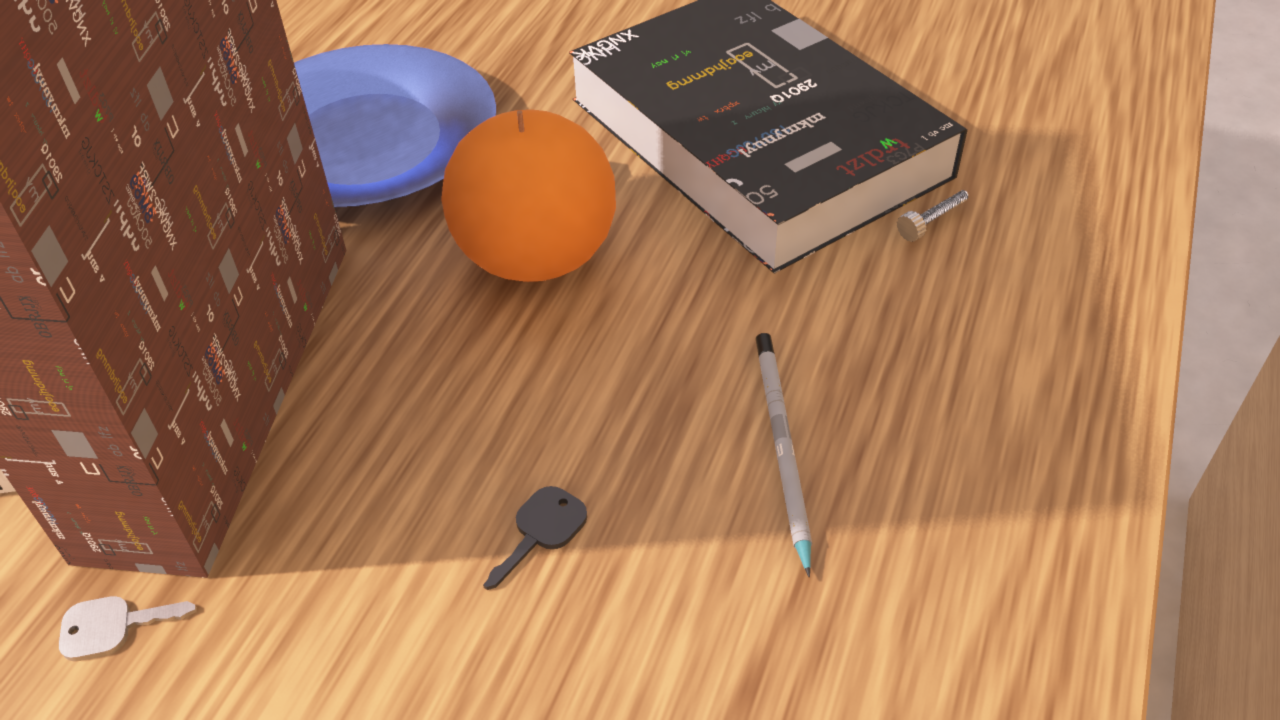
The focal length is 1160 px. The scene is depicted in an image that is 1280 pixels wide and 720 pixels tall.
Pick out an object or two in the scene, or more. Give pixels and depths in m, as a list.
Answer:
- plate (389, 117): 0.659 m
- key (542, 527): 0.468 m

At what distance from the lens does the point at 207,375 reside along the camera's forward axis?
447 millimetres

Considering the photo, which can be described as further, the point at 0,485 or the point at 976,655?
the point at 0,485

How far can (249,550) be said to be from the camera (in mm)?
468

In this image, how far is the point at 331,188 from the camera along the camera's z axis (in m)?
0.61

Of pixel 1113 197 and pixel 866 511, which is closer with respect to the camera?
pixel 866 511

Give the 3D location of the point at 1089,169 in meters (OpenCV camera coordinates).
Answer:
(0.240, -0.102, 0.620)

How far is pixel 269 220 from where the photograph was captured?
49.3 centimetres

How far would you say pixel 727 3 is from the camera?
68.1 centimetres

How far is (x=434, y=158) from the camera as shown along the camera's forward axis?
0.62 metres

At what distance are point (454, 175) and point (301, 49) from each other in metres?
0.25

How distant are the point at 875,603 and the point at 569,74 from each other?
38.4cm

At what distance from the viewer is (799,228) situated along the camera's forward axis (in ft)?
1.85

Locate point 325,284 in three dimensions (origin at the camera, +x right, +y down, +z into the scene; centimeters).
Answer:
(-15.2, -3.7, 56.2)

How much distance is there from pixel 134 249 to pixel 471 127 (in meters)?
0.28

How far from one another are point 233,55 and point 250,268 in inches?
3.35

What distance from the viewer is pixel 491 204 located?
517 mm

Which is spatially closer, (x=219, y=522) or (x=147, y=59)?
(x=147, y=59)
